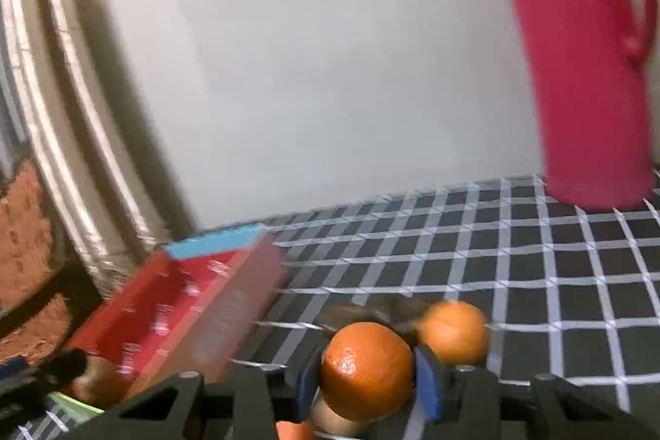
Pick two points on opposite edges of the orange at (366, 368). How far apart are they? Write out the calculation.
Physical size ≈ 3.3 cm
Edges: (362, 421), (371, 322)
Size in the image = √((371 - 362)² + (421 - 322)²) = 99 px
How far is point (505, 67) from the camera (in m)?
0.366
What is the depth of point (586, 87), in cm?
25.1
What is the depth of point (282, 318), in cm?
31.6
